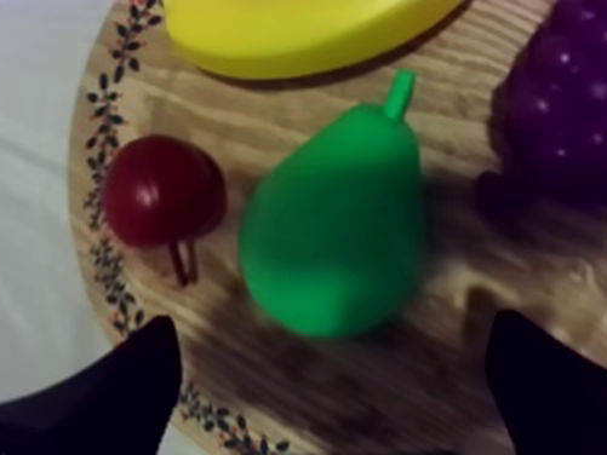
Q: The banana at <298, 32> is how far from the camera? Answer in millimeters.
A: approx. 165 millimeters
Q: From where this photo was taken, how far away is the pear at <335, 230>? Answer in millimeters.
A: approx. 142 millimeters
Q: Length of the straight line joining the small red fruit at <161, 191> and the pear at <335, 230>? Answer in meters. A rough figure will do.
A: approx. 0.08 meters
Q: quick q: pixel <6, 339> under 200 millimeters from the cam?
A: no
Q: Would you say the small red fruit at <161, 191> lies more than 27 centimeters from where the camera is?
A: no
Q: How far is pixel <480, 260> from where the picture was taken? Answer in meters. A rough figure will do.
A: approx. 0.19 meters
